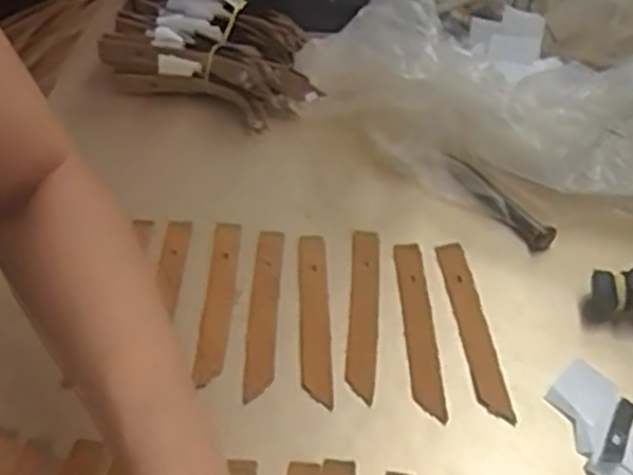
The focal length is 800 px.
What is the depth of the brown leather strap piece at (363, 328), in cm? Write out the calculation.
Edge pixels: (368, 231), (359, 396)
True size ≈ 9.8 cm
Size in pixels = √((368 − 359)² + (396 − 231)²) = 165 px
Depth = focal length × true size ÷ size in pixels = 800 × 9.8 ÷ 165 = 47.5 cm
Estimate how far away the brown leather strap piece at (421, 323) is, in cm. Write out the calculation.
Edge pixels: (405, 245), (432, 415)
True size ≈ 10.1 cm
Size in pixels = √((432 − 405)² + (415 − 245)²) = 172 px
Depth = focal length × true size ÷ size in pixels = 800 × 10.1 ÷ 172 = 47.0 cm
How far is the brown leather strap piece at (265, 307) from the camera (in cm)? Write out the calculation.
Edge pixels: (269, 231), (257, 396)
True size ≈ 9.8 cm
Size in pixels = √((269 − 257)² + (396 − 231)²) = 165 px
Depth = focal length × true size ÷ size in pixels = 800 × 9.8 ÷ 165 = 47.5 cm
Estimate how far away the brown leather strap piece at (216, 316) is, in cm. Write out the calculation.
Edge pixels: (230, 224), (203, 387)
True size ≈ 9.9 cm
Size in pixels = √((230 − 203)² + (387 − 224)²) = 165 px
Depth = focal length × true size ÷ size in pixels = 800 × 9.9 ÷ 165 = 48.0 cm
